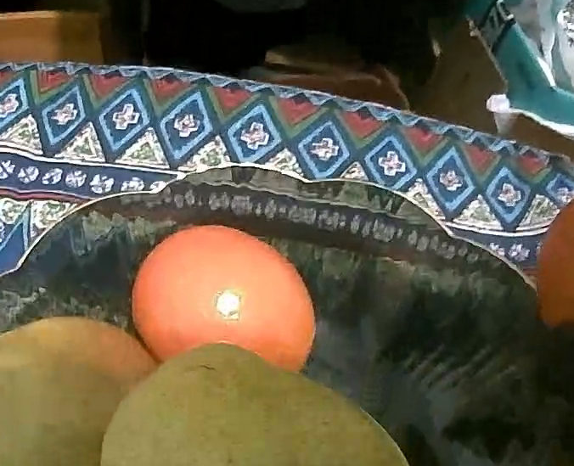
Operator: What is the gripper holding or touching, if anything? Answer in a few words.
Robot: Nothing visible; no gripper in view.
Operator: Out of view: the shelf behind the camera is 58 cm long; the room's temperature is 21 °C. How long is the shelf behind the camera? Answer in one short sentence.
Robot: The shelf behind the camera is 58 cm long.
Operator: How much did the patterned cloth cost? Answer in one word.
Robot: Unknown
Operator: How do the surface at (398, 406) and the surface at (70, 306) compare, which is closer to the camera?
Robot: The surface at (70, 306)
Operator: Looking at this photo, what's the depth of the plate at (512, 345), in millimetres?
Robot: Roughly 183 mm
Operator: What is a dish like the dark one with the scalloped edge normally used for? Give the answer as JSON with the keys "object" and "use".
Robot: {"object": "dark dish with a scalloped edge", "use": "holding or serving food"}
